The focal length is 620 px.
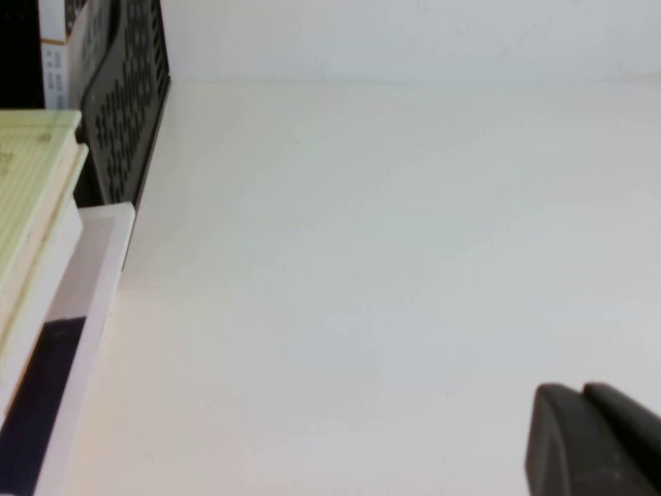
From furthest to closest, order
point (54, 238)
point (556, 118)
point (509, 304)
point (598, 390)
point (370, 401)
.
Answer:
point (556, 118) > point (509, 304) > point (370, 401) > point (54, 238) > point (598, 390)

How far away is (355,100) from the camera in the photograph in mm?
540

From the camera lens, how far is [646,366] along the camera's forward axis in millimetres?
331

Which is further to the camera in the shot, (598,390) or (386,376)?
(386,376)

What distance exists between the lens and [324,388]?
0.310m

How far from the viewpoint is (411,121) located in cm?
51.7

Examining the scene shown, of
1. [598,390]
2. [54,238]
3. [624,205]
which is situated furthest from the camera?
[624,205]

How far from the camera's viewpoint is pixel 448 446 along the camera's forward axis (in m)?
0.288

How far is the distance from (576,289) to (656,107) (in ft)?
0.903

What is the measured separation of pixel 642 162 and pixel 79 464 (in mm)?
439

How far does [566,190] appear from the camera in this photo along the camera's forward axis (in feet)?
1.476

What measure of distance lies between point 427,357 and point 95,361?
0.533 ft

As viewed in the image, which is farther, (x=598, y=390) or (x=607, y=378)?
(x=607, y=378)

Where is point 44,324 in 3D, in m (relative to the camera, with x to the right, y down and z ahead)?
(-0.121, 0.027, 0.269)

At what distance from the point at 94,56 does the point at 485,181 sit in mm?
277

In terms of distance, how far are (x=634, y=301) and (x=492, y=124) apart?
0.208m

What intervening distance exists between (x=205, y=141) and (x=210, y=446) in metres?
0.269

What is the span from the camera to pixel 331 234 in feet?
1.316

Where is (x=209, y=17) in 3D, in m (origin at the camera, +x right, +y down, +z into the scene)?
(-0.100, -0.205, 0.528)

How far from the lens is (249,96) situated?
21.21 inches

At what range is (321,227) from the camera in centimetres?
40.5

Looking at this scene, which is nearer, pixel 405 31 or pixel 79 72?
pixel 79 72

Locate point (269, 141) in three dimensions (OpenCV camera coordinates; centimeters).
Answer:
(-4.6, -9.3, 48.5)
